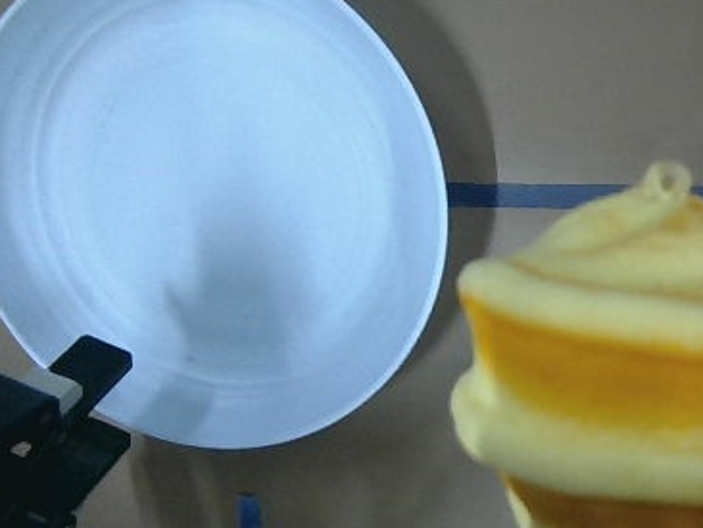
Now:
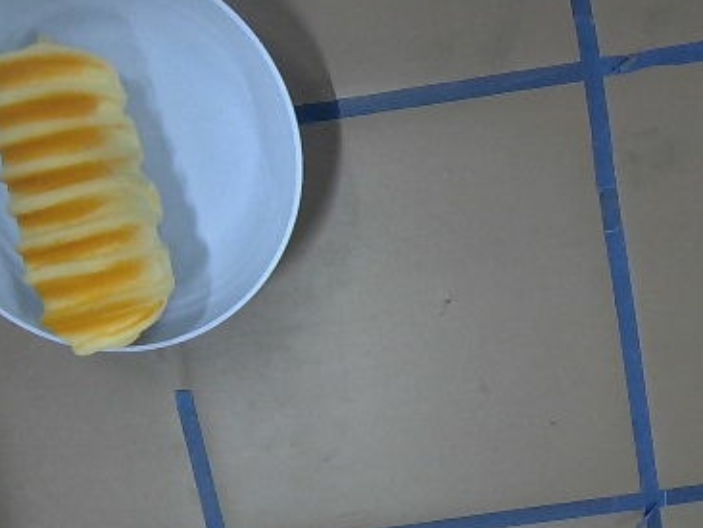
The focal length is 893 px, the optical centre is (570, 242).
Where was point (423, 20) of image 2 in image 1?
[625, 101]
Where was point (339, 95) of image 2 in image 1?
[501, 178]
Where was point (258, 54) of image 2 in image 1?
[411, 117]
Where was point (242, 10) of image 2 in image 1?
[398, 50]
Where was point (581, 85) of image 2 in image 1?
out of view
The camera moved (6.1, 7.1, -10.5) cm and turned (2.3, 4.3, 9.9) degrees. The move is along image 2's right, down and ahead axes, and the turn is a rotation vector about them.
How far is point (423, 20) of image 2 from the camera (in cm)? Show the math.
Same point in image 1: (625, 101)
Lens distortion: small
With the camera's turn undone = (625, 101) rotated by (-2.3, -4.3, -9.9) degrees = (536, 136)
Parallax in y = 136 − 20 = 116 px
Pixels from centre = 136 − 242 = -106 px
Depth = (focal length × move down − pixels from centre × move ahead) / parallax = (893 × 7.1 − (-106) × (-10.5)) / 116 = (6340.3 − 1113) / 116 = 5227.3 / 116 = 45.1 cm
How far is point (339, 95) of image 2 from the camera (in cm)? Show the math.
Same point in image 1: (501, 178)
Lens distortion: small
With the camera's turn undone = (501, 178) rotated by (-2.3, -4.3, -9.9) degrees = (427, 232)
Parallax in y = 232 − 95 = 137 px
Pixels from centre = 232 − 242 = -10 px
Depth = (focal length × move down − pixels from centre × move ahead) / parallax = (893 × 7.1 − (-10) × (-10.5)) / 137 = (6340.3 − 105) / 137 = 6235.3 / 137 = 45.5 cm
